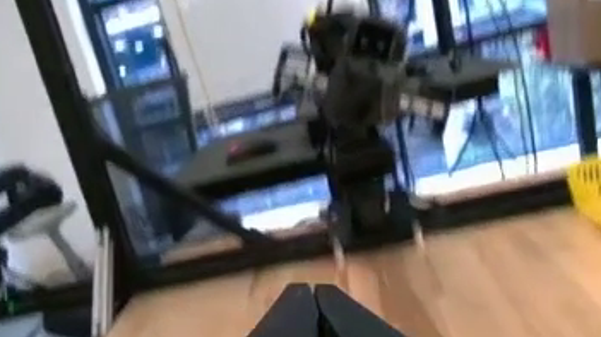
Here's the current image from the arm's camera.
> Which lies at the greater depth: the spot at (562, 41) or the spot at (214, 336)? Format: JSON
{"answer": "spot at (562, 41)"}
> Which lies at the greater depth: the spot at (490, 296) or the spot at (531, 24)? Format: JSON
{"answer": "spot at (531, 24)"}
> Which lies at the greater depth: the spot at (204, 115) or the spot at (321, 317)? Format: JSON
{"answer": "spot at (204, 115)"}
